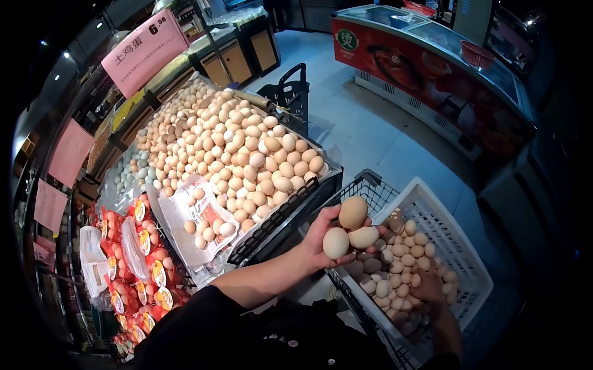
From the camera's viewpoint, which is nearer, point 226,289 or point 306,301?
point 226,289

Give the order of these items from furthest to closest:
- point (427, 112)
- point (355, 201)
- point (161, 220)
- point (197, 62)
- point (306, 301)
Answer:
point (197, 62), point (427, 112), point (306, 301), point (161, 220), point (355, 201)

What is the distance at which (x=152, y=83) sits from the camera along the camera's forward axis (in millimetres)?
1364

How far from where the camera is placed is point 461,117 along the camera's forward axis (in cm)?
100.6

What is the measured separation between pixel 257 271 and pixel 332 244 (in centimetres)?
13.7

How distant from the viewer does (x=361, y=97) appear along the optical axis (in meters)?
1.729

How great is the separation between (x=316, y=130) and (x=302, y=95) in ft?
1.823

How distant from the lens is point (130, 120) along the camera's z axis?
119.6 cm

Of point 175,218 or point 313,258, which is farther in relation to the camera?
point 175,218

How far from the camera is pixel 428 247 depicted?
0.495 m

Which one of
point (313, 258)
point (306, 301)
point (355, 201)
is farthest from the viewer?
point (306, 301)

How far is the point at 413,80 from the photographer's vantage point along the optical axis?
117.1 centimetres

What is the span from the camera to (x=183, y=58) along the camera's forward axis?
4.613 feet

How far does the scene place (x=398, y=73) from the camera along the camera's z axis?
1221 millimetres

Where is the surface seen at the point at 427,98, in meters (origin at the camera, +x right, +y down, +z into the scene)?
(1.049, -0.660, 1.190)

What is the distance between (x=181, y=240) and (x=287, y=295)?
835 mm

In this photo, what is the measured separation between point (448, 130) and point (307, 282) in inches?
67.44

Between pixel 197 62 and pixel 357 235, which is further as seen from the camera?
pixel 197 62

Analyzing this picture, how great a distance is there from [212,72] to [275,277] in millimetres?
2040

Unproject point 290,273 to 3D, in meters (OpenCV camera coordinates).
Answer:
(-0.015, 0.158, 0.292)

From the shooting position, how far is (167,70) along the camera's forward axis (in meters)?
1.378

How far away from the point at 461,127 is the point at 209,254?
1.876 meters

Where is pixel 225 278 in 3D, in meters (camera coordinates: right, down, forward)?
(-0.134, 0.180, 0.293)
